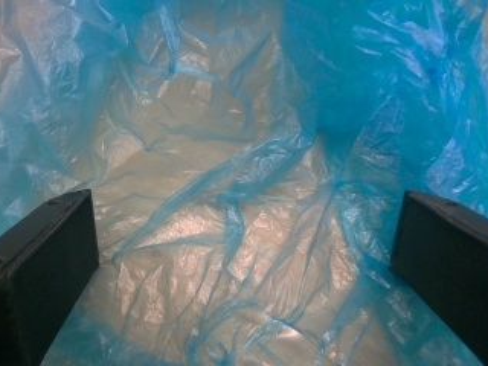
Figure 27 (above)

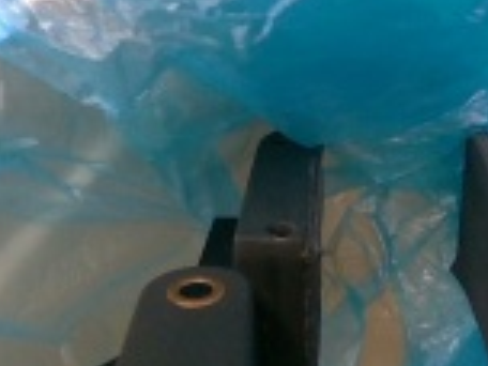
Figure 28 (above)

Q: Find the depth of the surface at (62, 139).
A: about 9 centimetres
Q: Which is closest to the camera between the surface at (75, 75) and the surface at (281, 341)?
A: the surface at (281, 341)
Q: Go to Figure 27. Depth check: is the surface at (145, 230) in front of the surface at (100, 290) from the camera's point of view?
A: no
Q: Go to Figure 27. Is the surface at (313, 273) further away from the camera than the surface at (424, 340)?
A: yes
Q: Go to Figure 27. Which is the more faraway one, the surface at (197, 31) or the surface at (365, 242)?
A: the surface at (197, 31)
